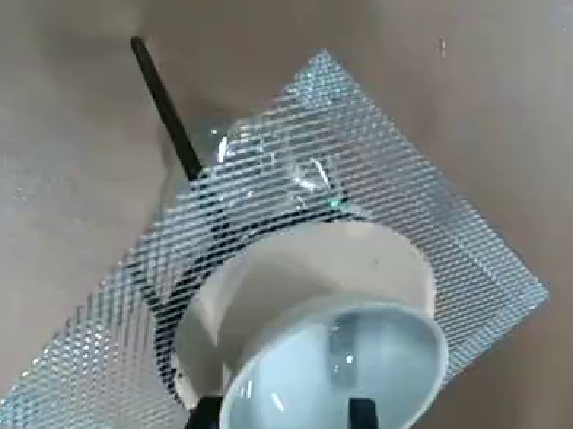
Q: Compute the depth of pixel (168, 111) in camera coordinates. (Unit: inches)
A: 7.9 inches.
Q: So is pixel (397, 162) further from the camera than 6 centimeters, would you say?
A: Yes.
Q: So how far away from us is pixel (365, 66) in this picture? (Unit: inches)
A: 10.8 inches.
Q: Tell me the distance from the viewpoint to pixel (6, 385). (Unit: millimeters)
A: 294 millimeters.
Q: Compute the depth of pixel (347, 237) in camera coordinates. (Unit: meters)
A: 0.155 meters.
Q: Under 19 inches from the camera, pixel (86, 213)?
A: Yes.
